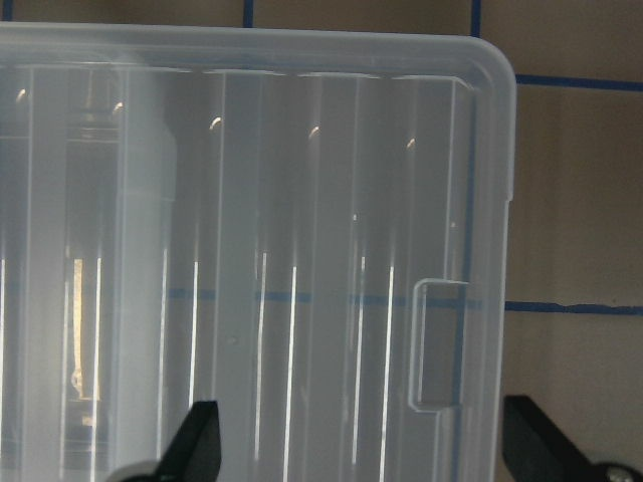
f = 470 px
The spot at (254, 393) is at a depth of 48.7 cm.
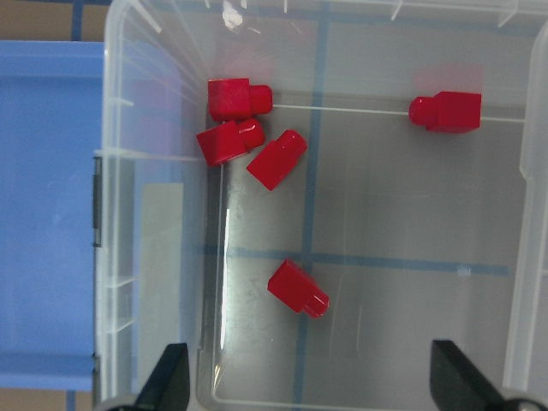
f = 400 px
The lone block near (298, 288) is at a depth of 37.0 cm.
